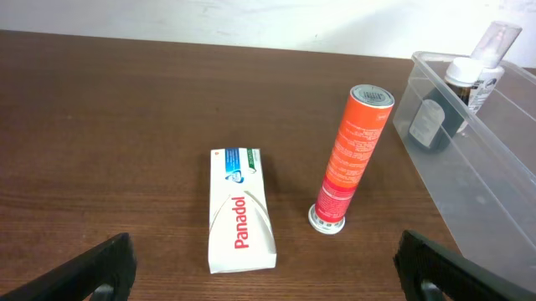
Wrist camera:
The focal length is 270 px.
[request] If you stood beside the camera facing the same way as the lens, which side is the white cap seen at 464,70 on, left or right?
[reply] right
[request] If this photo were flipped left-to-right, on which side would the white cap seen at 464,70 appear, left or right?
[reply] left
